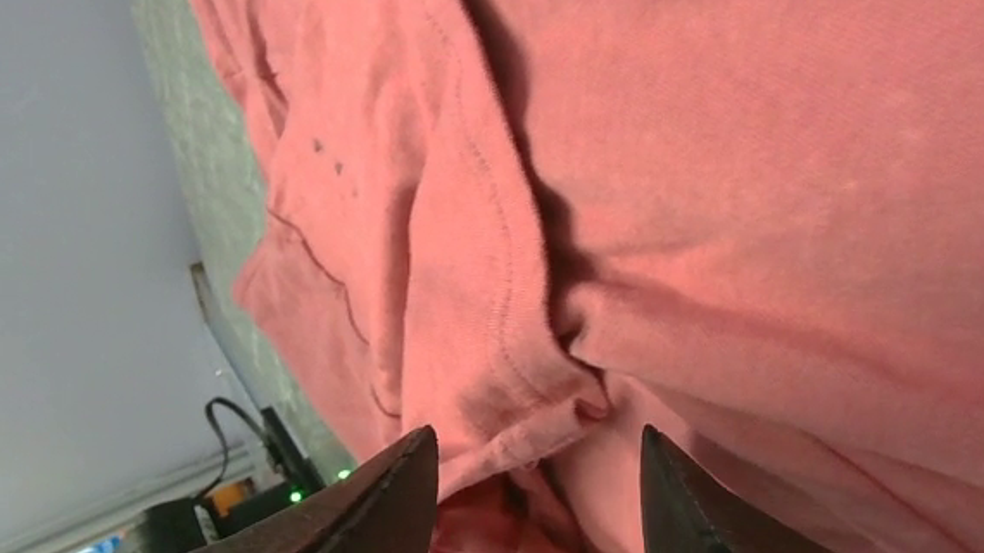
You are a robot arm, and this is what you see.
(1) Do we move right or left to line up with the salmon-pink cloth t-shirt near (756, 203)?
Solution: right
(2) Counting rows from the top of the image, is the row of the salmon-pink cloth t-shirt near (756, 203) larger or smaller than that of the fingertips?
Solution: smaller
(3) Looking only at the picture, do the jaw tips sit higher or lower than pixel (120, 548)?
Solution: higher
